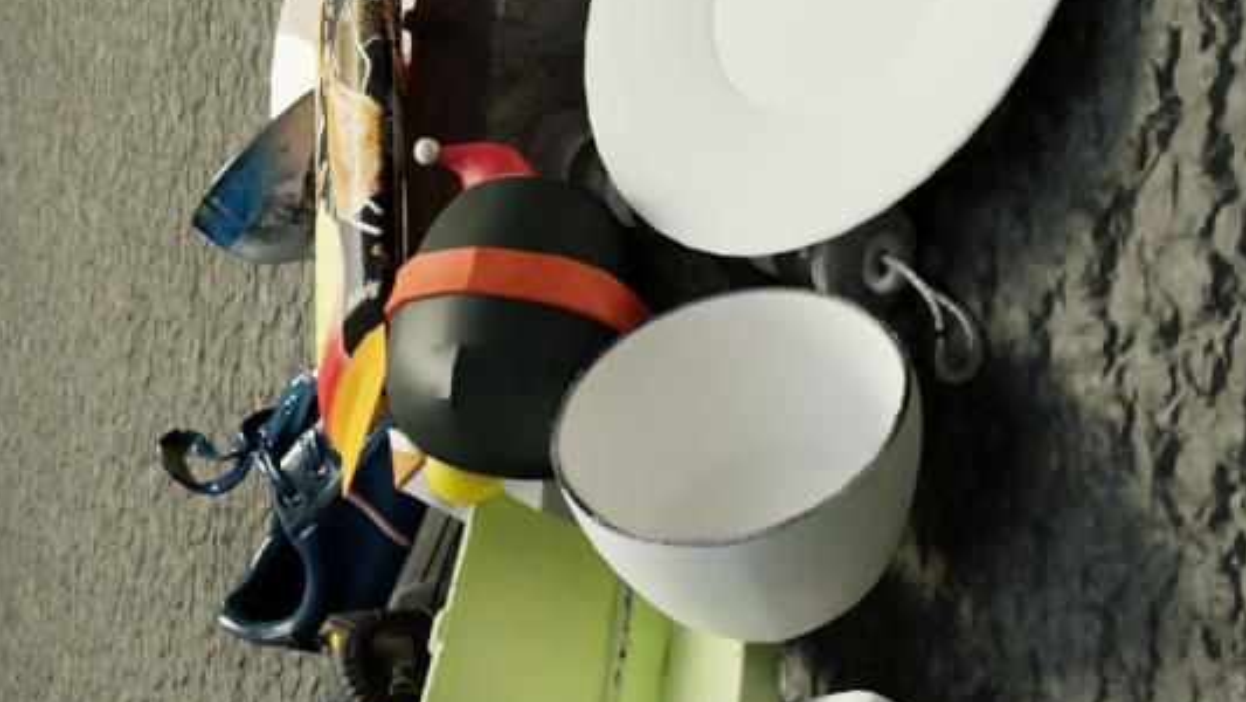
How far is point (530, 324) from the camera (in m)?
0.699
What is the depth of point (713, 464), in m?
0.648
